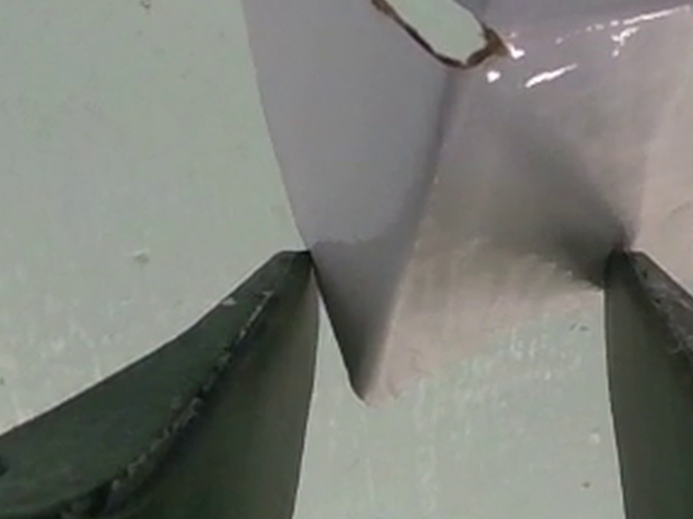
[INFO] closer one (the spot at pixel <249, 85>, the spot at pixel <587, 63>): the spot at pixel <587, 63>
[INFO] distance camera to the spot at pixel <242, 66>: 20.5 centimeters
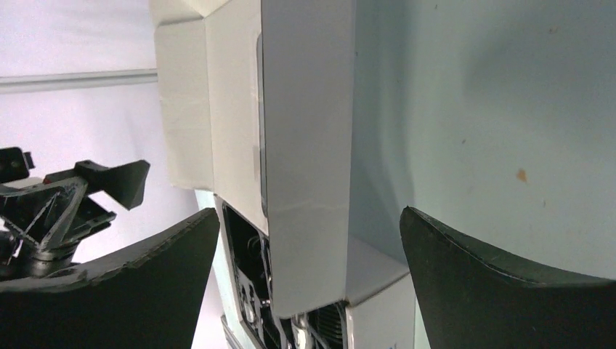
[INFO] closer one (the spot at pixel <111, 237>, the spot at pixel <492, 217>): the spot at pixel <492, 217>
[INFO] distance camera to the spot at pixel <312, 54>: 13.3 centimeters
